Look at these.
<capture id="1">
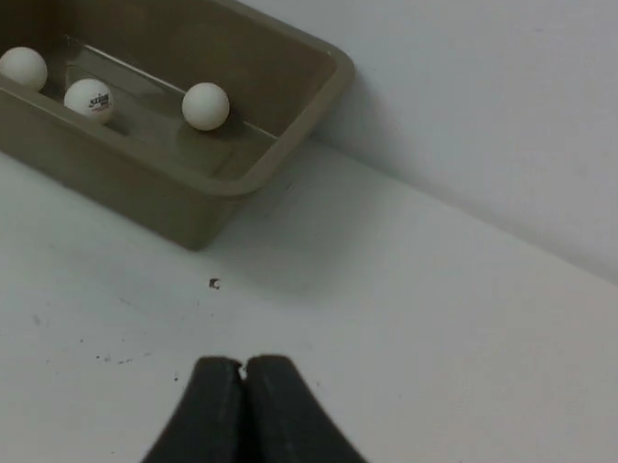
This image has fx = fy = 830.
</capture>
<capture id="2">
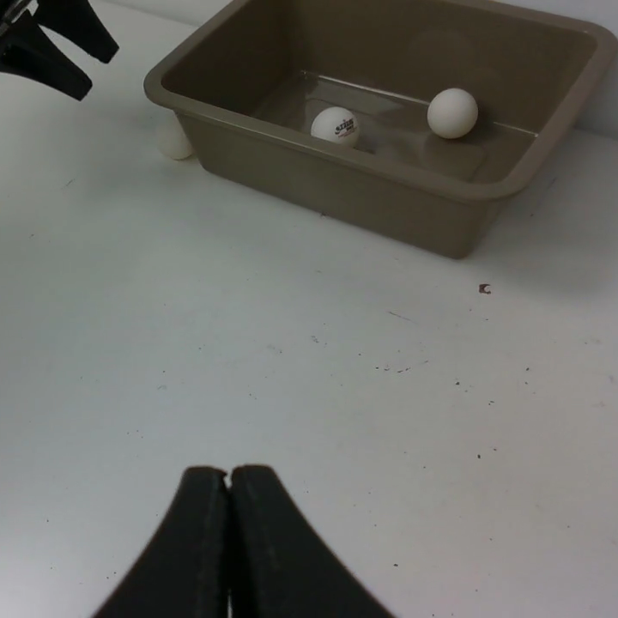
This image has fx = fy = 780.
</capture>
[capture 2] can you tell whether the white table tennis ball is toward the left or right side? right
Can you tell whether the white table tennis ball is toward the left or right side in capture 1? left
